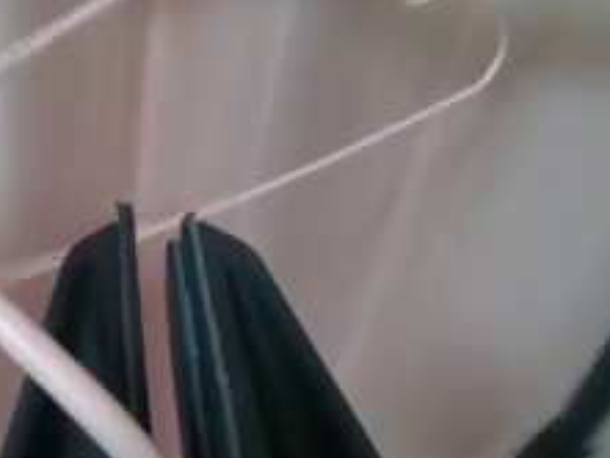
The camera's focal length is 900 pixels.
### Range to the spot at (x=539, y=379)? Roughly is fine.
It's about 76 cm away.

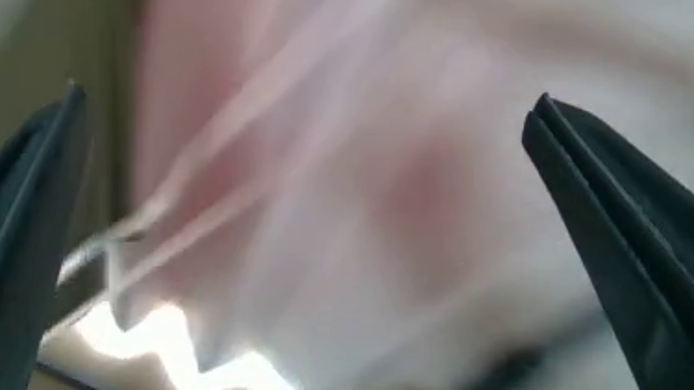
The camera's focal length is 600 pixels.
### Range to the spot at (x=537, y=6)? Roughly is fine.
It's about 46 cm away.

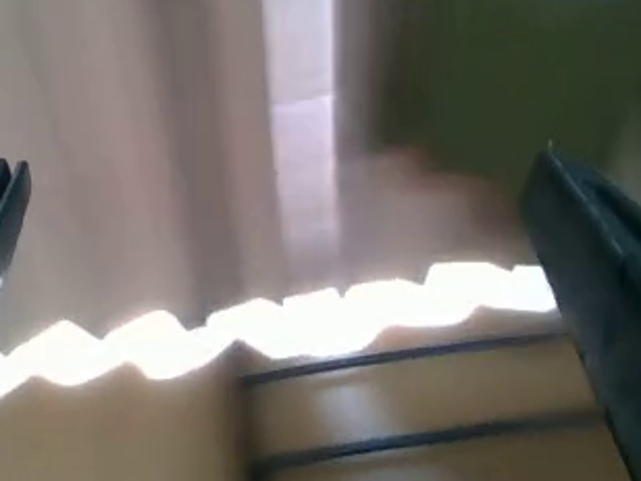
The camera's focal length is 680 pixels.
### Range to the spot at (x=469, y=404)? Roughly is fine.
It's about 116 cm away.

